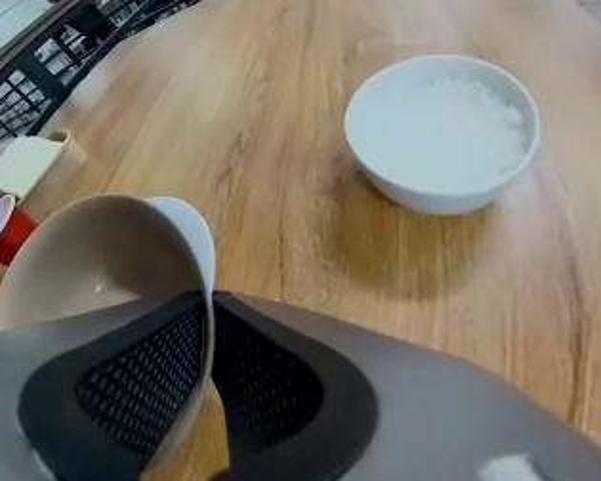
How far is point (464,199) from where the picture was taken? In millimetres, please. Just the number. 128
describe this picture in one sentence A gripper with black textured fingers holds a tilted tan bowl by its rim over a wooden table, with a white bowl of white contents nearby.
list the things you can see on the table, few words white bowl, tan bowl, red cup, pale green and tan object
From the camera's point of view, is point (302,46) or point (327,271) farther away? point (302,46)
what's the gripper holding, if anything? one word bowl
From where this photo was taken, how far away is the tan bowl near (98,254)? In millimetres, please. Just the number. 119
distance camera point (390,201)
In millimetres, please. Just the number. 187
